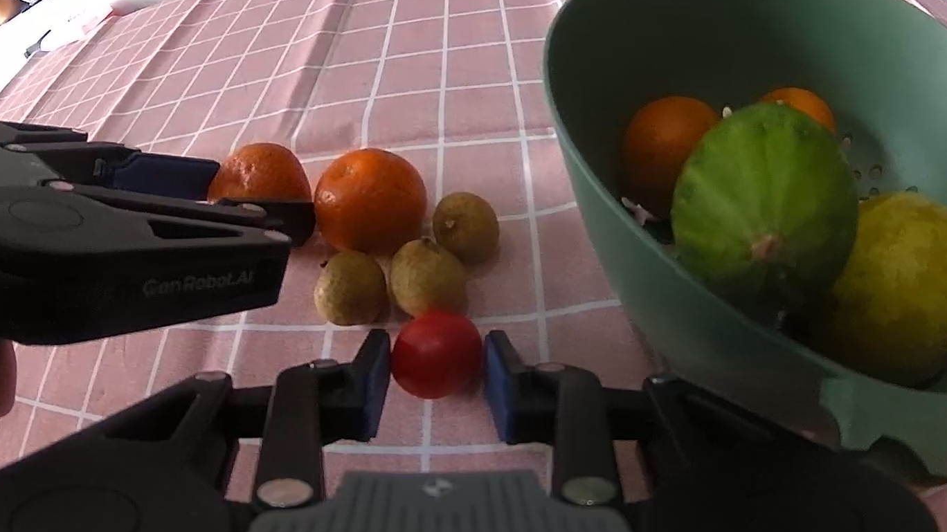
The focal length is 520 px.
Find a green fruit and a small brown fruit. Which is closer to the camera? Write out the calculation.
Green fruit: pixel (763, 217), depth ≈ 5.4 cm
Small brown fruit: pixel (464, 220), depth ≈ 18.0 cm
Comparison: 5.4 < 18.0
Closer: green fruit
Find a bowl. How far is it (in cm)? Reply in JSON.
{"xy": [736, 26], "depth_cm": 18.5}
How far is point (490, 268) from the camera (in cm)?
18.9
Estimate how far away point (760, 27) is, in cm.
18.3
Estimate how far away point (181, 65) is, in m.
0.368
